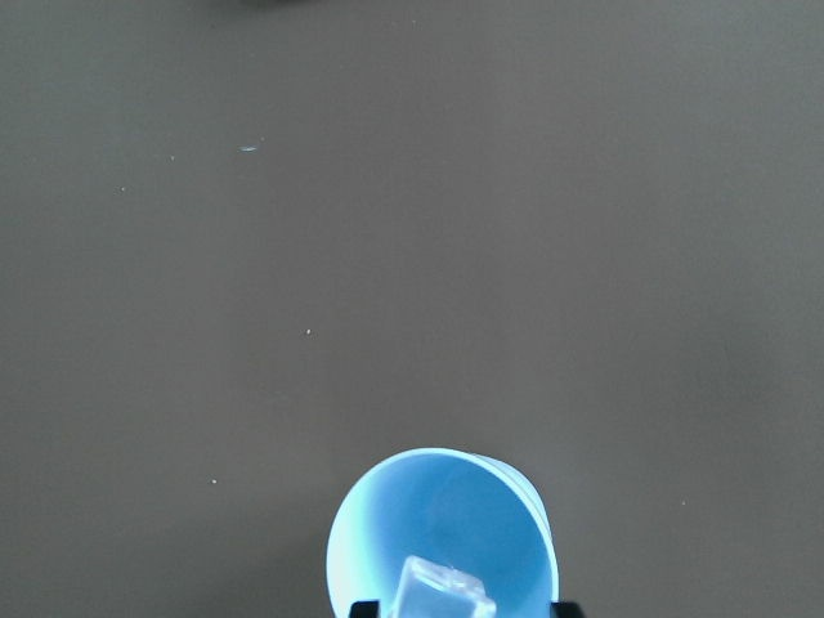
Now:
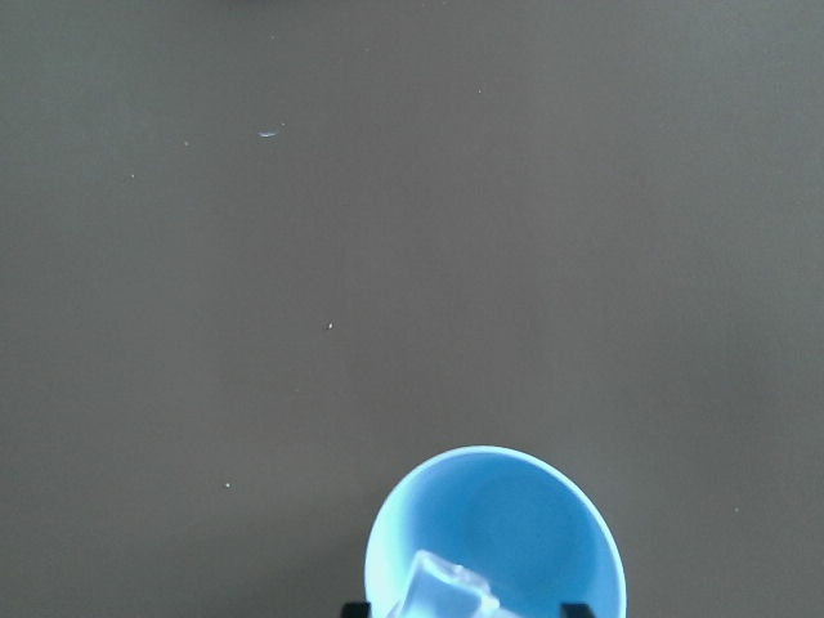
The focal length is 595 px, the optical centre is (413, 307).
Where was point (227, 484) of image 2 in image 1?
[213, 481]
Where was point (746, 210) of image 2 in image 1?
[696, 221]
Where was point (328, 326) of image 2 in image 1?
[307, 332]
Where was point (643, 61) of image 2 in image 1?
[601, 77]
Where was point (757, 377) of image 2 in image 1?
[703, 381]
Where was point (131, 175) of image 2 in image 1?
[123, 187]
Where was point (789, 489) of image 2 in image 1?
[732, 486]
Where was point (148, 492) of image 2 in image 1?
[140, 487]
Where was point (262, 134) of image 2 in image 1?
[242, 148]
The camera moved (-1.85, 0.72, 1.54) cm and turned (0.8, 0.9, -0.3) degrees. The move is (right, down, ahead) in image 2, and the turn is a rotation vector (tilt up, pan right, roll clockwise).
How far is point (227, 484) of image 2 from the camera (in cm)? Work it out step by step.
In image 1: (213, 481)
Lens distortion: small
With the camera's turn undone = (213, 481) rotated by (-0.8, -0.9, 0.3) degrees = (201, 490)
Shift in x = 201 - 227 = -26 px
Pixels from centre = 201 - 413 = -212 px
Depth = (focal length · move right - pixels from centre · move ahead) / shift = (595 · (-1.85) - (-212) · 1.54) / (-26) = (-1100.75 - (-326.48)) / (-26) = -774.27 / (-26) = 29.8 cm
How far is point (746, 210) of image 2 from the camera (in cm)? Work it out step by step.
In image 1: (696, 221)
Lens distortion: small
With the camera's turn undone = (696, 221) rotated by (-0.8, -0.9, 0.3) degrees = (685, 232)
Shift in x = 685 - 746 = -61 px
Pixels from centre = 685 - 413 = 272 px
Depth = (focal length · move right - pixels from centre · move ahead) / shift = (595 · (-1.85) - 272 · 1.54) / (-61) = (-1100.75 - 418.88) / (-61) = -1519.63 / (-61) = 24.9 cm
